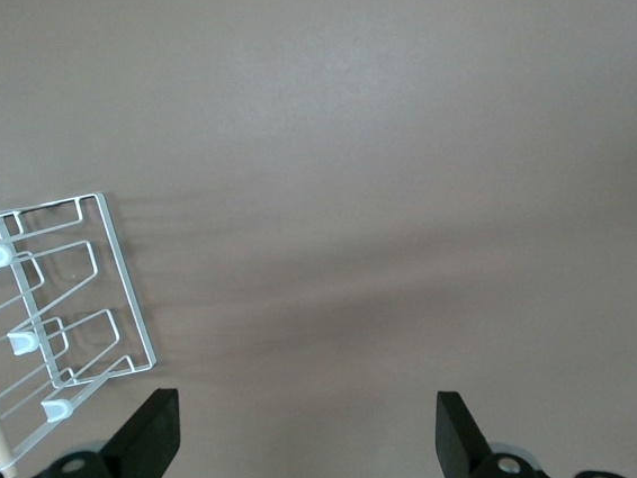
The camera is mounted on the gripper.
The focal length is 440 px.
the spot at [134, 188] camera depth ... 21 in
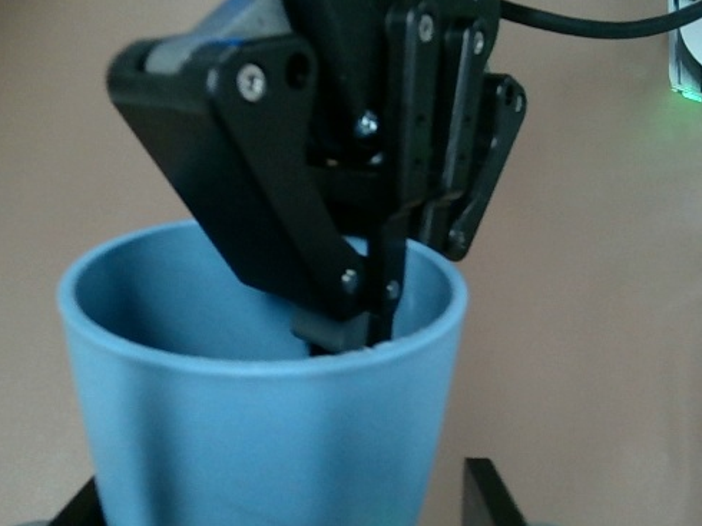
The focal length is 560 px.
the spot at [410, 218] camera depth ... 6 in
